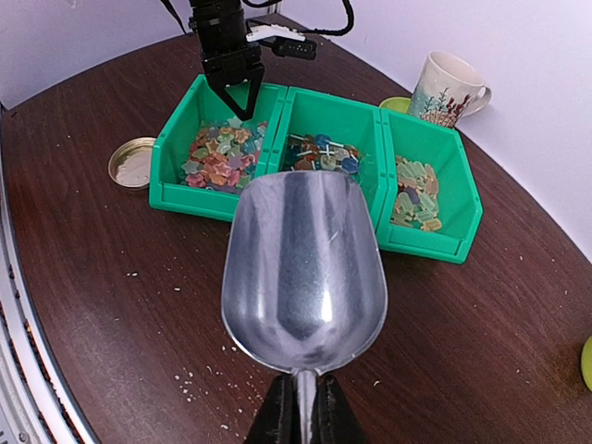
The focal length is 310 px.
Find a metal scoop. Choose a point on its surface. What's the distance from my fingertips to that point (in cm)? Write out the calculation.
Where the fingertips would meet: pixel (305, 388), depth: about 9.2 cm
Metal scoop: pixel (305, 286), depth: about 12.4 cm
Forward = object depth - fingertip depth = 12.4 - 9.2 = 3.2 cm
Right of the fingertips: about 0.0 cm
Down from the fingertips: about -2.8 cm
Distance = sqrt(forward^2 + right^2 + down^2) = sqrt(3.2^2 + 0.0^2 + (-2.8)^2) = 4.3 cm
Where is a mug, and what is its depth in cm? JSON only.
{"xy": [449, 88], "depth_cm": 36.9}
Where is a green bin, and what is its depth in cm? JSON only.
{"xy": [416, 139], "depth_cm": 41.0}
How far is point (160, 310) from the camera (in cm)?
28.0
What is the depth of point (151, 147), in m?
0.38
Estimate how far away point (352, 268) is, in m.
0.12
